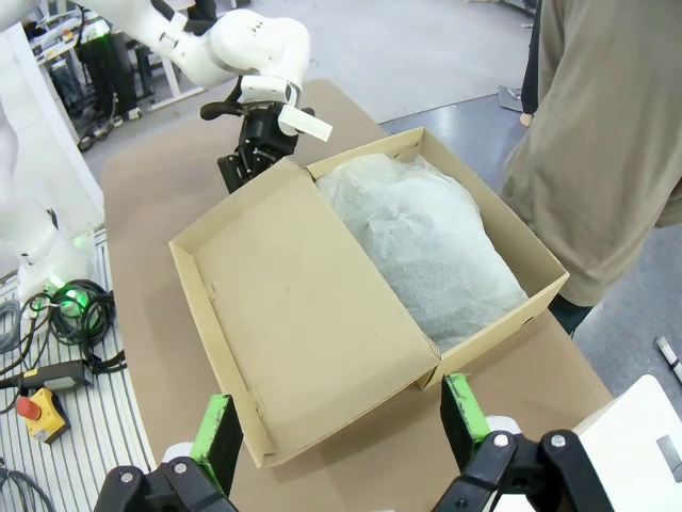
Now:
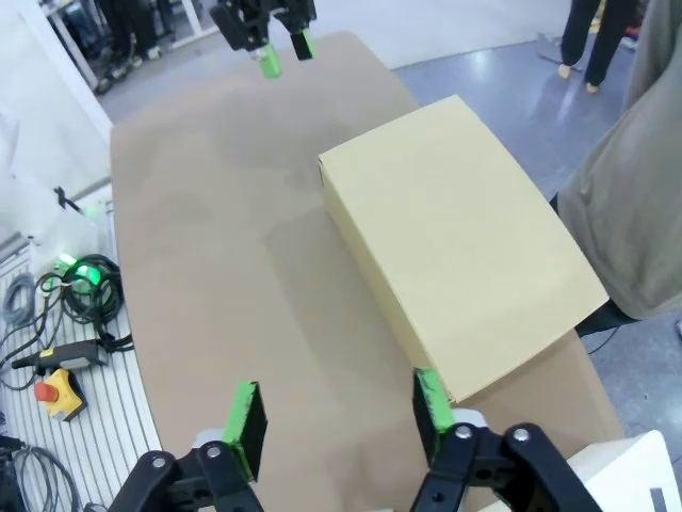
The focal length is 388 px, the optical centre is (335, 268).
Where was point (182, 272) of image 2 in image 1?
[173, 289]
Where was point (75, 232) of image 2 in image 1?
[66, 255]
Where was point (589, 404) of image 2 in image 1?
[577, 377]
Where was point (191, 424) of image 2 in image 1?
[180, 431]
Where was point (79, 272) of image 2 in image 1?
[68, 294]
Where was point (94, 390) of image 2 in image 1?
[78, 412]
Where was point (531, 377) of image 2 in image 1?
[516, 357]
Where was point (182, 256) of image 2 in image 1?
[173, 275]
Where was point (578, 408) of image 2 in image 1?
[566, 381]
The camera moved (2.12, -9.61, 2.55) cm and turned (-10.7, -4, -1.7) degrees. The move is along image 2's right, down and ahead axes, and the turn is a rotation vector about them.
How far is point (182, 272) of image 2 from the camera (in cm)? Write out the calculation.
Same point in image 1: (173, 289)
Lens distortion: too large to triangulate
Estimated depth ≈ 60.3 cm
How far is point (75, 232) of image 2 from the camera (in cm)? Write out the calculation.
Same point in image 1: (66, 255)
Lens distortion: too large to triangulate
Estimated depth ≈ 69.6 cm
